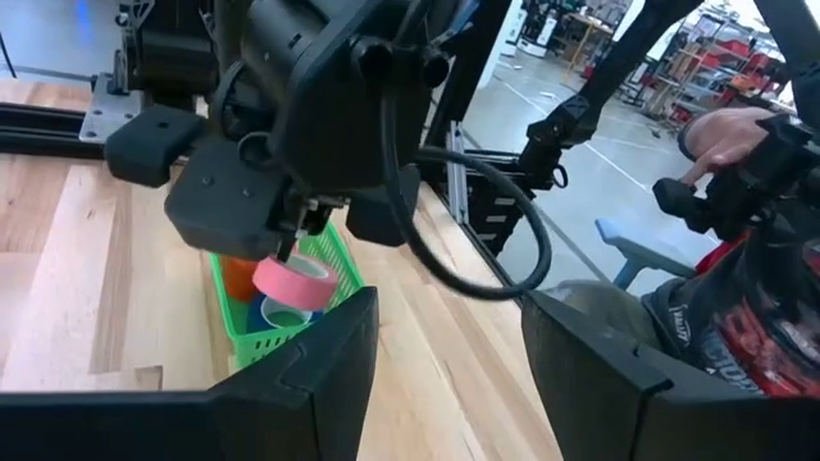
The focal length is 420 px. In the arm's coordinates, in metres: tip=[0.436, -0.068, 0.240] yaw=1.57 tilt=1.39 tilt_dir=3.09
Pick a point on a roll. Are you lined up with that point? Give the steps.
Roll: at (292, 281)
Spot straight below the gripper: below the image
Error right in the image ≈ -0.052 m
Error up in the image ≈ 0.071 m
Image right, in the arm's axes = (cos(yaw), sin(yaw)) = (cos(1.57), sin(1.57)) = (0.001, 1.000)
Image up, in the arm's axes = (-sin(yaw), cos(yaw)) = (-1.000, 0.001)
Move = error right * image right + error up * image up = -0.052 * (0.001, 1.000) + 0.071 * (-1.000, 0.001) = (-0.071, -0.052) m
New position = tip + move = (0.436, -0.068) + (-0.071, -0.052) = (0.365, -0.120) m
Distance to move = sqrt((-0.071)^2 + (-0.052)^2) = 0.088 m
Lined up (within 0.02 m)? 0.088 >= 0.02, so no
